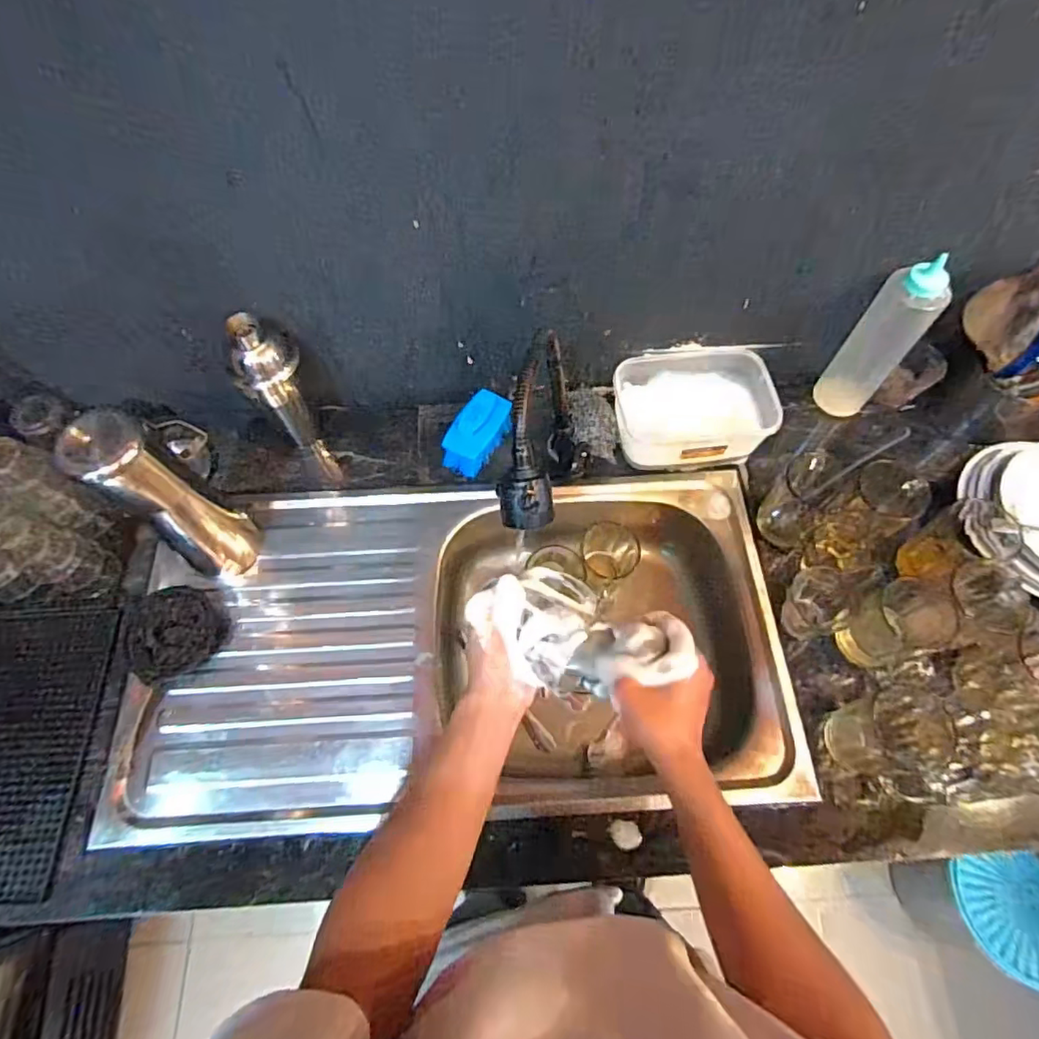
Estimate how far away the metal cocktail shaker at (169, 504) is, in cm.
63.0
